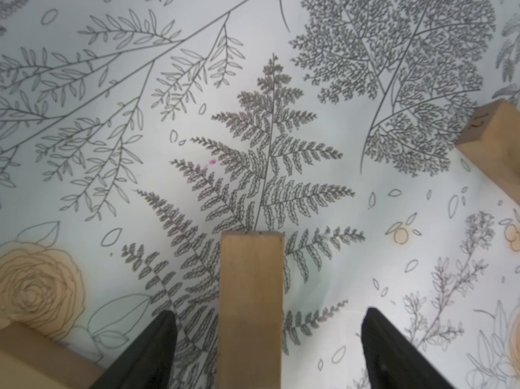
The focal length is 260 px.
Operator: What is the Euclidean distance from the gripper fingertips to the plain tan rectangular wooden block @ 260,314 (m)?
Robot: 0.004 m.
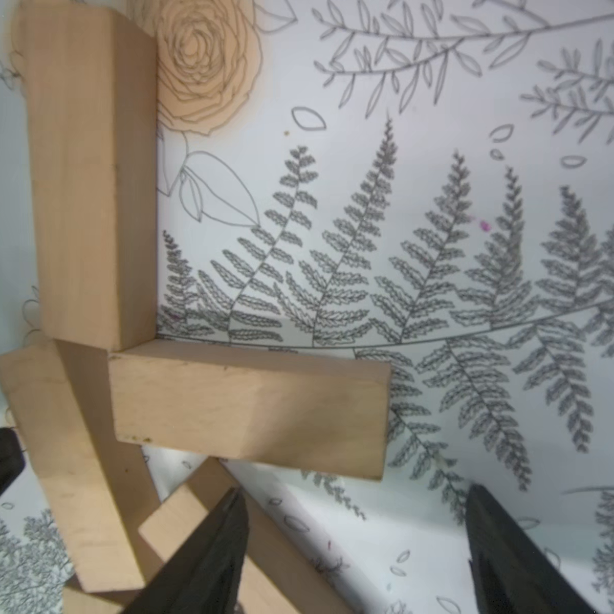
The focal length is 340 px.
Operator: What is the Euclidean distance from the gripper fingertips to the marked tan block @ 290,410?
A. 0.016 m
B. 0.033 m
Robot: B. 0.033 m
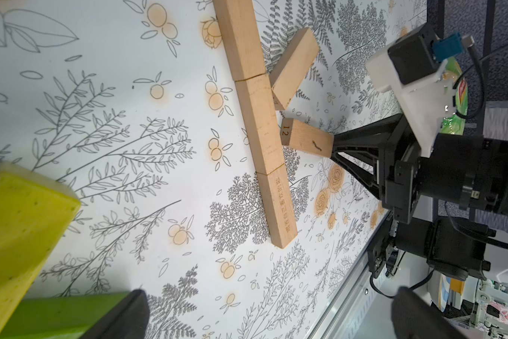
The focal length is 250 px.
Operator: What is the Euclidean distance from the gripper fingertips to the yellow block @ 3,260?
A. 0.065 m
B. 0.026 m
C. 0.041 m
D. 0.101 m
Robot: D. 0.101 m
